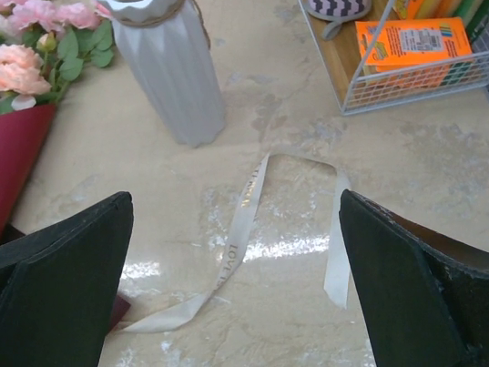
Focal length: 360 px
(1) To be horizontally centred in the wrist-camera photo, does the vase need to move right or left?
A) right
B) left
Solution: A)
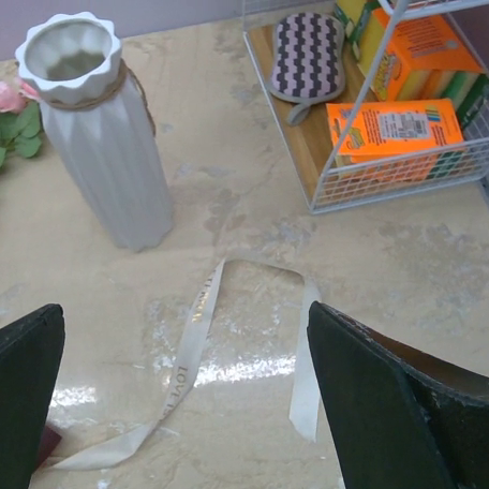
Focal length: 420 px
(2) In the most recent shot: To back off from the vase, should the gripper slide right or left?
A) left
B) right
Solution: B)
